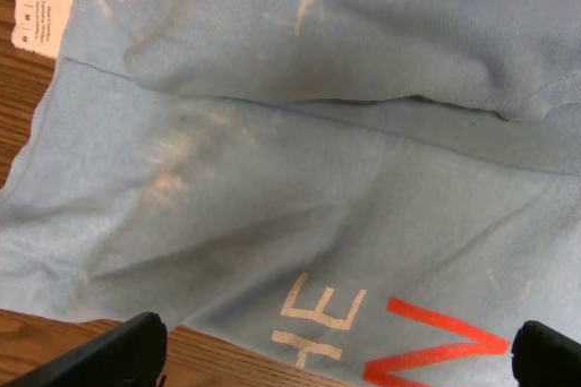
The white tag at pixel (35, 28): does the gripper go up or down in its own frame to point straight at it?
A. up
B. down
A
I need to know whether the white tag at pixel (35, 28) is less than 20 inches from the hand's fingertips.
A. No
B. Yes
B
